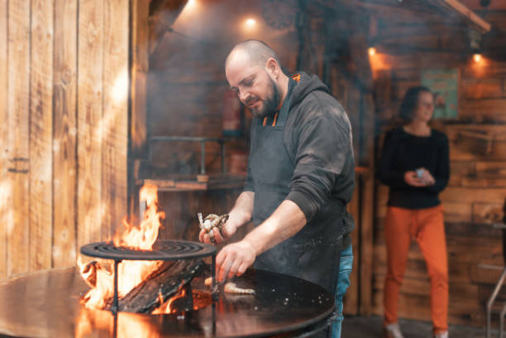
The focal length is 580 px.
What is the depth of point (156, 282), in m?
2.143
